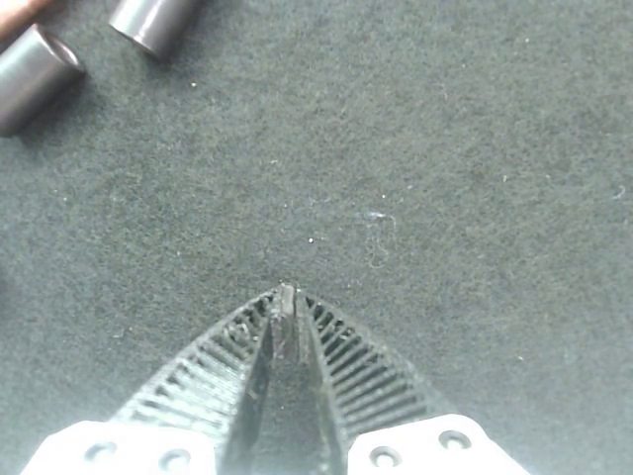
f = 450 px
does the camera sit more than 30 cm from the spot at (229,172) no
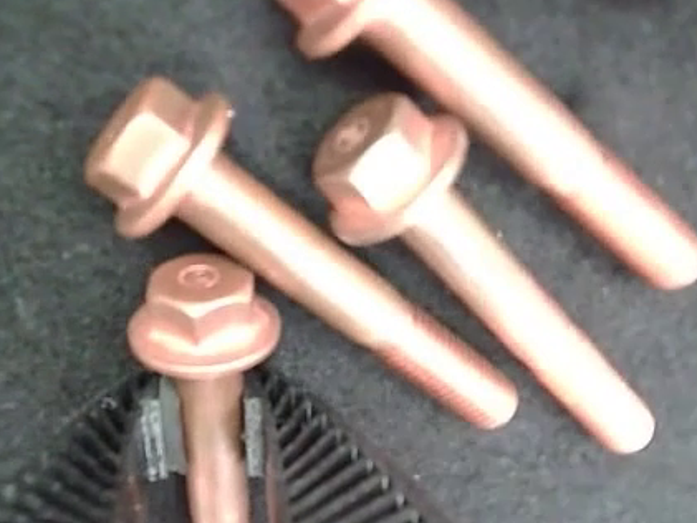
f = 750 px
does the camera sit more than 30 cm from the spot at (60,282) no
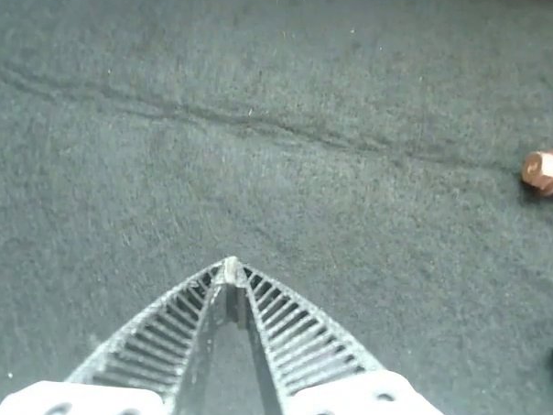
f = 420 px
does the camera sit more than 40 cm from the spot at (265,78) no
